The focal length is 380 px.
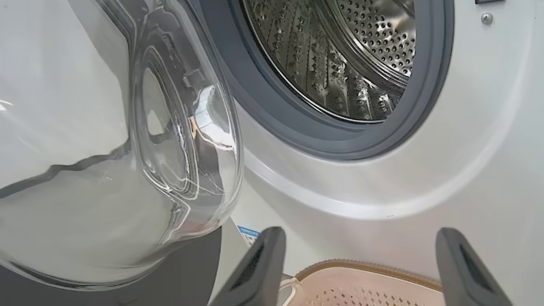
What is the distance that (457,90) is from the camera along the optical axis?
320mm

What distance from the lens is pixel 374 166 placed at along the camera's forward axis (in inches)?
17.41

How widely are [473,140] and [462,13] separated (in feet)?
0.376

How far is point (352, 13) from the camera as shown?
0.685m

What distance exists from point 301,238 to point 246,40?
308 mm

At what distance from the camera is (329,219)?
527mm

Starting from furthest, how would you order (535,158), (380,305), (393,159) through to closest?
(380,305) > (393,159) > (535,158)

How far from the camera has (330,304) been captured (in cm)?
55.6

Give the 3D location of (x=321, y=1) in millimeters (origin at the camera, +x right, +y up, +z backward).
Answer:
(90, 268, -688)

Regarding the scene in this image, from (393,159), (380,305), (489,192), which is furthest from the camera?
(380,305)

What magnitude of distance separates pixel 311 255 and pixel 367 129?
0.276 metres

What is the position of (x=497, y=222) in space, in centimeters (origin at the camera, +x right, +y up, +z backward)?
(22.1, -6.8, -33.8)

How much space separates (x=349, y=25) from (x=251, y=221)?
15.58 inches

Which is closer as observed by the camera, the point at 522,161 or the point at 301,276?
the point at 522,161

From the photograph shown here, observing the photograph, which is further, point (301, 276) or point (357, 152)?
point (301, 276)

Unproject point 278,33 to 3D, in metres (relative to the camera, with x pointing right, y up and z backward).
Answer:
(0.013, 0.179, -0.595)

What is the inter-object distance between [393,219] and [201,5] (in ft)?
1.111

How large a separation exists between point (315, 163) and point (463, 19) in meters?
0.272

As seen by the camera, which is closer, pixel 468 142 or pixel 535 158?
pixel 535 158

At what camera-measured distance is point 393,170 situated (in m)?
0.425

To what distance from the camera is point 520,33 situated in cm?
25.8

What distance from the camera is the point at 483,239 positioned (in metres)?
0.361

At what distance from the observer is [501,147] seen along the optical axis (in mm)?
300
